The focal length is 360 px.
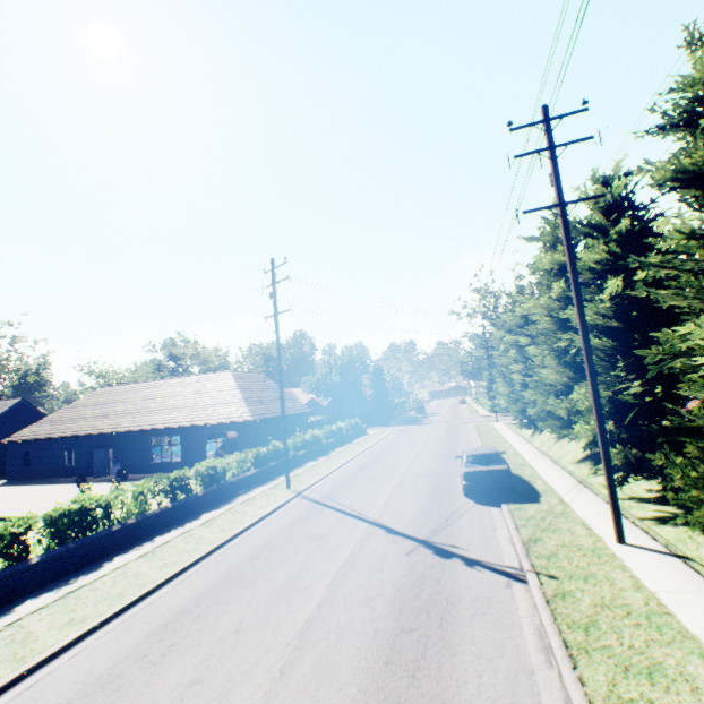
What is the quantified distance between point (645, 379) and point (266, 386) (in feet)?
94.8

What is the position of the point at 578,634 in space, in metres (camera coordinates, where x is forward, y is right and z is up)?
(5.92, 3.71, -4.63)

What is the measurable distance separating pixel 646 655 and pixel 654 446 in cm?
831

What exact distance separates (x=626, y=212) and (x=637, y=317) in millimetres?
3484

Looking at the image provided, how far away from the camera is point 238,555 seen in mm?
10682

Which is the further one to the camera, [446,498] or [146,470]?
[146,470]

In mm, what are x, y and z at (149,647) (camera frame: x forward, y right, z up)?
(6717, -3795, -5573)

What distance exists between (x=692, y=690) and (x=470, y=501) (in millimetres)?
9080

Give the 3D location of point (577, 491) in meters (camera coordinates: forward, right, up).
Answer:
(13.37, 8.31, -5.18)

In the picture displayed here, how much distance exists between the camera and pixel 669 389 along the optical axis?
33.8ft

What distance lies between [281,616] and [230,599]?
62.8 inches

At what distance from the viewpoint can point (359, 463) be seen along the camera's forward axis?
23927 mm

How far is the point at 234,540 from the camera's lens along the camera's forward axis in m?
11.9

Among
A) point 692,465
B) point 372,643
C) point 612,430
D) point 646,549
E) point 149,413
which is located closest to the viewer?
point 372,643

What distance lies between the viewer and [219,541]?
458 inches

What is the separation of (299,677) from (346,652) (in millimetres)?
877

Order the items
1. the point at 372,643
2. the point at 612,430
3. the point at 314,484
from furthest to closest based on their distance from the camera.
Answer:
the point at 314,484 → the point at 612,430 → the point at 372,643

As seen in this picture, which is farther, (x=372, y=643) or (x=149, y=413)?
(x=149, y=413)

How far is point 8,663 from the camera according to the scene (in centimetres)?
645

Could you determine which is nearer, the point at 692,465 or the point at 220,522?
the point at 692,465

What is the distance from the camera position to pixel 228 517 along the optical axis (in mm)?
14125

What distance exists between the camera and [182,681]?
5772 mm

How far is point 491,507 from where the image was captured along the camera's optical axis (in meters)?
12.8
